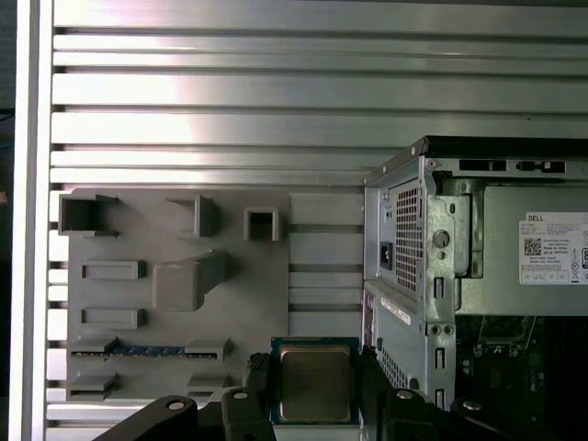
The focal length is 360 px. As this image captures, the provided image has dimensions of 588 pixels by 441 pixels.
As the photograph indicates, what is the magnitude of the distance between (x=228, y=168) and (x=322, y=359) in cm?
25.8

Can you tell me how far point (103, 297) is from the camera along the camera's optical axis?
14.02 inches

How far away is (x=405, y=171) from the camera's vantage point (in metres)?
0.25

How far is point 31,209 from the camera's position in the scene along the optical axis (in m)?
0.37

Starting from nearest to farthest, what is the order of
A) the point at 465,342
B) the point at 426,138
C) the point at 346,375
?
the point at 346,375 → the point at 426,138 → the point at 465,342

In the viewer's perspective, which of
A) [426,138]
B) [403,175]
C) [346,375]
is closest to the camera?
[346,375]

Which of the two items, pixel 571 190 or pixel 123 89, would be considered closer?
pixel 571 190

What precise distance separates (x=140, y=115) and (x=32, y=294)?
0.21 m

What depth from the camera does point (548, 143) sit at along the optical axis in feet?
0.66

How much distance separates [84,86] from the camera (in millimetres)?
367

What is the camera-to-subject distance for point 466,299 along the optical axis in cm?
21.0

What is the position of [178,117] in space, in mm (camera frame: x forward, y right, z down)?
(367, -117, -109)

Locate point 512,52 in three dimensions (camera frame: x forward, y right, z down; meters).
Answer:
(0.373, 0.226, -0.179)

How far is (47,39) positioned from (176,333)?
32.7 cm

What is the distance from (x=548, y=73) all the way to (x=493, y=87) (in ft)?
0.20

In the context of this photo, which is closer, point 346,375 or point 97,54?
point 346,375

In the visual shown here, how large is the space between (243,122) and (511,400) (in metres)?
0.38

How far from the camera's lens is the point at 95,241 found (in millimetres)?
358

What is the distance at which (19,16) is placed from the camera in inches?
14.61

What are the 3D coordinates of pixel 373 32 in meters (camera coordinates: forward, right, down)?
(0.371, 0.081, -0.198)

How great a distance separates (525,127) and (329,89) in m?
0.21

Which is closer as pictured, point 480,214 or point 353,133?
point 480,214

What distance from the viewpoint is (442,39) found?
37.2cm
